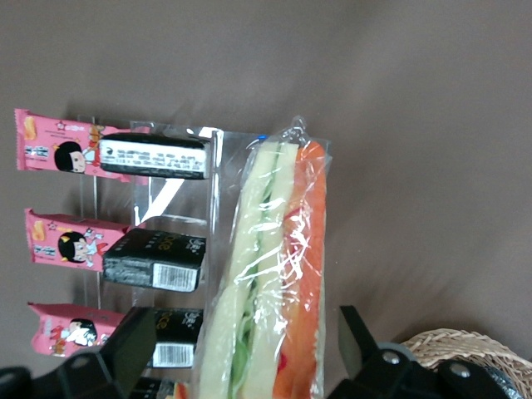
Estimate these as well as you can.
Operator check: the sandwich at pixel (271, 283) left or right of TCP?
right

